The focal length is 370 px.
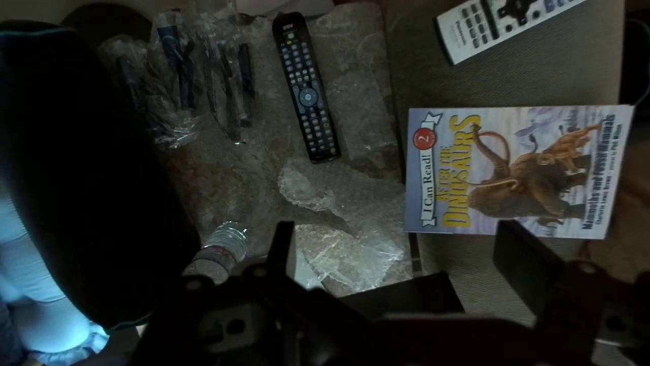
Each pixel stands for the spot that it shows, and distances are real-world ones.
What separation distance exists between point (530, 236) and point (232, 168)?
1.694 feet

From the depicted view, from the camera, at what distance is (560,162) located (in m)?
0.42

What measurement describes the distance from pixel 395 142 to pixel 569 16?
0.26 meters

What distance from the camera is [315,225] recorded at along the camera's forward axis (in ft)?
2.01

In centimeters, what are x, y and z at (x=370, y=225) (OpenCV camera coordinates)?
(7.1, 6.5, 60.3)

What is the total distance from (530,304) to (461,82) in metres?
0.33

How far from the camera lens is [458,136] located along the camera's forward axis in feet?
1.40

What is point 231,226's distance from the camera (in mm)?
614

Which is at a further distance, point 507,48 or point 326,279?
point 326,279

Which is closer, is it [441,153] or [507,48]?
[507,48]

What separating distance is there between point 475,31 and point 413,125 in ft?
0.38

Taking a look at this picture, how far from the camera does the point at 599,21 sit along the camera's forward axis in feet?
1.27

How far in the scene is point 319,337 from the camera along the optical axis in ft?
0.27

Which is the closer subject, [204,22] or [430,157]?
[430,157]

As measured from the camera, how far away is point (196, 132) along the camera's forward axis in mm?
554

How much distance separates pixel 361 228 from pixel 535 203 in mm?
259

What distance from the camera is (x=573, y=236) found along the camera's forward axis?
0.44 meters

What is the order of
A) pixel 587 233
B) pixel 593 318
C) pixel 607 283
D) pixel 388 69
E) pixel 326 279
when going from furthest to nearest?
pixel 326 279 → pixel 388 69 → pixel 587 233 → pixel 607 283 → pixel 593 318

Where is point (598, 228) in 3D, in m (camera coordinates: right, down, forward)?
(0.312, 0.050, 0.429)

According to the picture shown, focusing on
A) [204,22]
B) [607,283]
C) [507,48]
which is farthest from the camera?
[204,22]

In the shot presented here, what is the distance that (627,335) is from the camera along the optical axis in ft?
0.37

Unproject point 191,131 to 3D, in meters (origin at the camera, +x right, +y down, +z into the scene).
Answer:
(-0.197, -0.077, 0.540)

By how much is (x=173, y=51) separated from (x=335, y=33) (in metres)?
0.22
